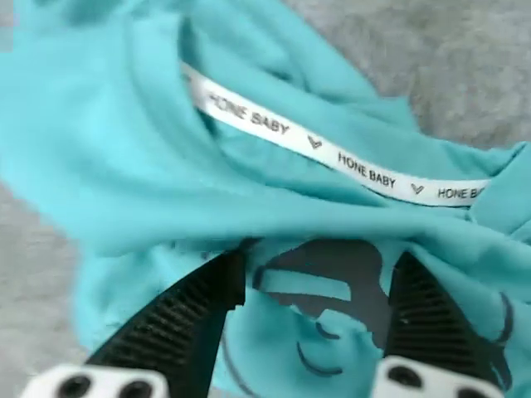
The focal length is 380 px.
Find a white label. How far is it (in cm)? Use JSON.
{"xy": [226, 105], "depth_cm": 14.0}
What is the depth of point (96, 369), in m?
0.076
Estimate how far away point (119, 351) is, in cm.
8.4
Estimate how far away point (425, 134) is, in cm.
15.4
